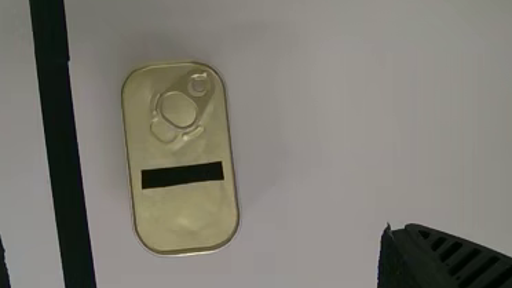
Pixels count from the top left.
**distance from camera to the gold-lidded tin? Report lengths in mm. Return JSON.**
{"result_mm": 284}

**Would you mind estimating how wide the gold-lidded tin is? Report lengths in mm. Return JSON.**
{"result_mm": 53}

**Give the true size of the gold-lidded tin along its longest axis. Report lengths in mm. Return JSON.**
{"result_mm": 99}

